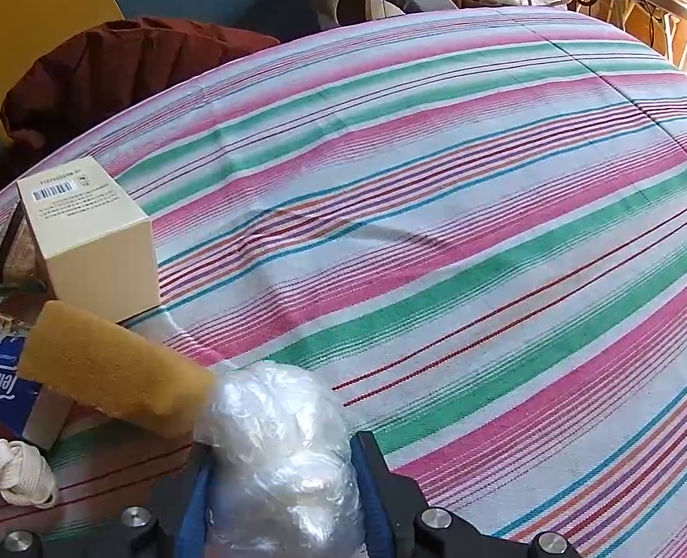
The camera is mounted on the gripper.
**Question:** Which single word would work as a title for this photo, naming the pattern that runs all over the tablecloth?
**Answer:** Stripes

**Question:** Give an estimate of the distance between the striped cloth near (514,246) and the spot at (124,118). Answer in millimeters.
**Answer:** 334 mm

**Question:** camera distance: the long yellow sponge near (111,367) less than the spot at (222,268)? True or false?
**Answer:** true

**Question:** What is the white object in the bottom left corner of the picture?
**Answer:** A bundle of white cord

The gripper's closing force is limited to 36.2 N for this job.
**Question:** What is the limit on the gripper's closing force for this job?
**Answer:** The closing force is limited to 36.2 N.

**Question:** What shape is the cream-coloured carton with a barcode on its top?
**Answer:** It is a box shape with flat, rectangular sides.

**Question:** How far is it from the spot at (209,233) over to the long yellow sponge near (111,367) (millimeters)?
**Answer:** 115 mm

**Question:** From this vantage point, how far off is the spot at (182,478) (millimeters)?
**Answer:** 81 mm

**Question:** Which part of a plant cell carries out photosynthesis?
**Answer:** The chloroplast

